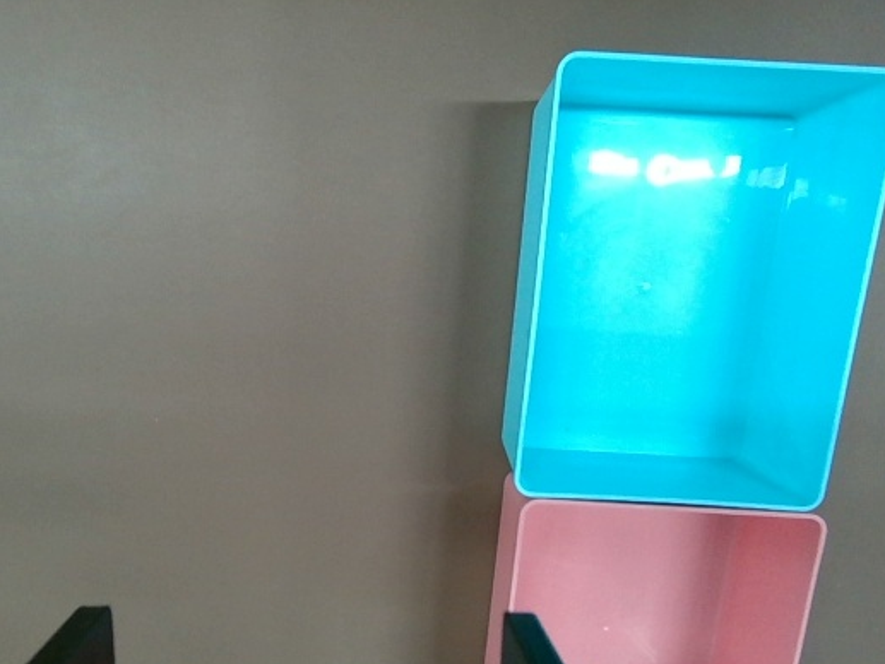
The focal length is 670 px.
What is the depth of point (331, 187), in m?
0.562
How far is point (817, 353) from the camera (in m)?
0.512
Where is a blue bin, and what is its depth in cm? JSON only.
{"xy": [704, 206], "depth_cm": 56.3}
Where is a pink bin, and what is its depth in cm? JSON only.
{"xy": [673, 608], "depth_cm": 63.3}
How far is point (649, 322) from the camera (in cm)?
58.2
